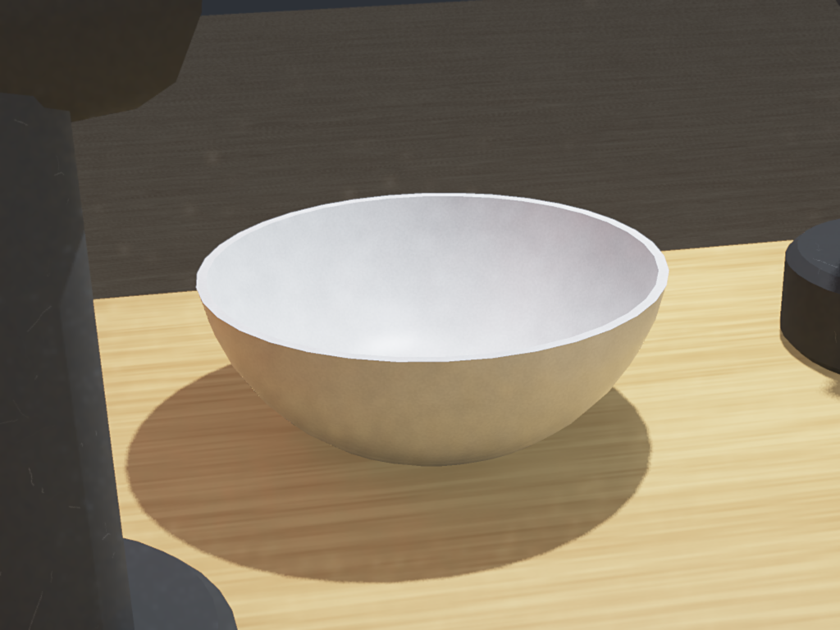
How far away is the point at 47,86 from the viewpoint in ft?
0.749

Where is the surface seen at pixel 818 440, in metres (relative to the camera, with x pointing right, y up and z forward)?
(0.126, -0.039, 0.434)

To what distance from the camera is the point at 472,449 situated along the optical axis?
39.6 cm

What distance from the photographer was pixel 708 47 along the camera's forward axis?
12.609 feet

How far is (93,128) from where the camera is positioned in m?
3.195

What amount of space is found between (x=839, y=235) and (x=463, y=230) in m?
0.139

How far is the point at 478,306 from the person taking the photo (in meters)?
0.494

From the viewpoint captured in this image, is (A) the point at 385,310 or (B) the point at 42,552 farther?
(A) the point at 385,310

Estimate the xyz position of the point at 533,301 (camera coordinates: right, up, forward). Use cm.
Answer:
(4.0, 0.5, 48.6)

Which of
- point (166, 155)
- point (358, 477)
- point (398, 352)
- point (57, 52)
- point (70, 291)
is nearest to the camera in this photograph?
point (57, 52)

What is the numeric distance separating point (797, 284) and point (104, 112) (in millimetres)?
298

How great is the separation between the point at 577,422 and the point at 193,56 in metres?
3.616

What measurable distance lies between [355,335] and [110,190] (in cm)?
234.6

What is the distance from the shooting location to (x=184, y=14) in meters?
0.233

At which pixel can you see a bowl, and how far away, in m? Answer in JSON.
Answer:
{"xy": [433, 307], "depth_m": 0.496}

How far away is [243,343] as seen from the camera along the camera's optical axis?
39.1 centimetres

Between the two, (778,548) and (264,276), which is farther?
(264,276)

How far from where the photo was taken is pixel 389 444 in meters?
0.392
